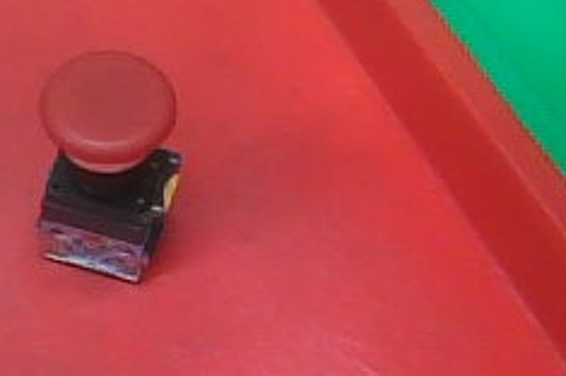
Would the dull red cap go between two walls 2 centimeters apart?
no
What depth would a depth sensor at the camera report for the dull red cap, in cm?
33.0 centimeters
